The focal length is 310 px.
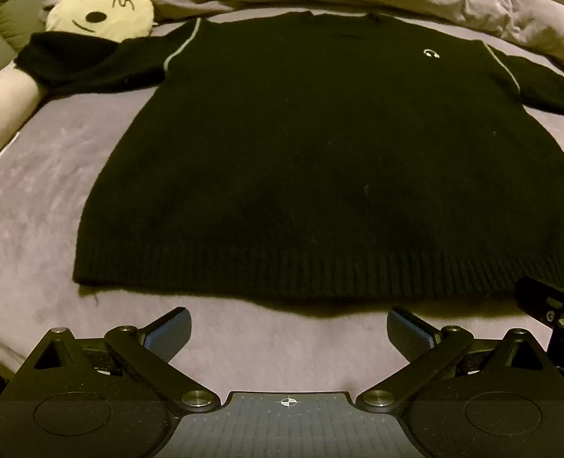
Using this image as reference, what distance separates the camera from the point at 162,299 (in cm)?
22.8

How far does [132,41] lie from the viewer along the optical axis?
1.595 feet

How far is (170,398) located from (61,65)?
68.3 cm

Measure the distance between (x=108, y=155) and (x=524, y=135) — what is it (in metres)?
0.536

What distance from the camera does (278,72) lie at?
379mm

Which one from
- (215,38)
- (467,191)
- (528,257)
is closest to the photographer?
(528,257)

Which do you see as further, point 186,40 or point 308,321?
point 186,40

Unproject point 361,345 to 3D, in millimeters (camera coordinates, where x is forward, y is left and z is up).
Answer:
(202, -56, -83)

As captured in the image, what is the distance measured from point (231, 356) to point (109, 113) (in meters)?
0.390

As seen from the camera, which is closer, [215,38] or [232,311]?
[232,311]

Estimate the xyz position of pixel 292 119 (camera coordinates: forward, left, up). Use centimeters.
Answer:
(31.3, -1.1, 11.7)

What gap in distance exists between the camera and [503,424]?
0.135 feet

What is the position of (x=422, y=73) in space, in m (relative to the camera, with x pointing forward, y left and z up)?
(0.384, -0.209, 0.236)

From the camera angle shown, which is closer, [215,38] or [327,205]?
[327,205]

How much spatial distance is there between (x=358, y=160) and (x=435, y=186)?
0.076 meters

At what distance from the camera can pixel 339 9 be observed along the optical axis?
600 millimetres

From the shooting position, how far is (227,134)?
11.95 inches

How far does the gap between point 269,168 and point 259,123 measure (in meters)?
0.072

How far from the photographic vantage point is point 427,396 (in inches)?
2.27

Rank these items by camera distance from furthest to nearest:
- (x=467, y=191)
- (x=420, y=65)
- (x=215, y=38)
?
(x=215, y=38) → (x=420, y=65) → (x=467, y=191)

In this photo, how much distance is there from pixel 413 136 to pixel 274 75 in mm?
201

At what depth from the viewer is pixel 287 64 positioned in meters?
0.394

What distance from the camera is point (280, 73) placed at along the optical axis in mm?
377
